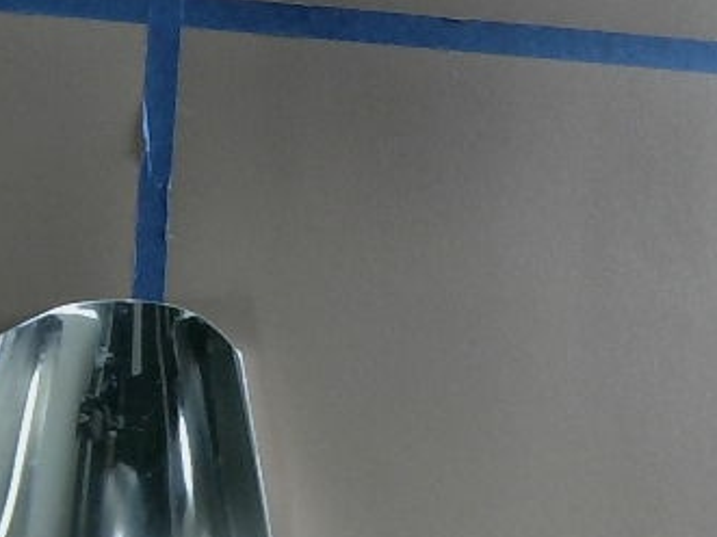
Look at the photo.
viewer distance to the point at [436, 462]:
12.4 inches
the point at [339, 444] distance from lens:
12.3 inches
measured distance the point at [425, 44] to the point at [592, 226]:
3.0 inches
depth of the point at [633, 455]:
12.5 inches
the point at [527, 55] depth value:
12.6 inches
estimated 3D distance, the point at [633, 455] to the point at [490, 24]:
5.7 inches
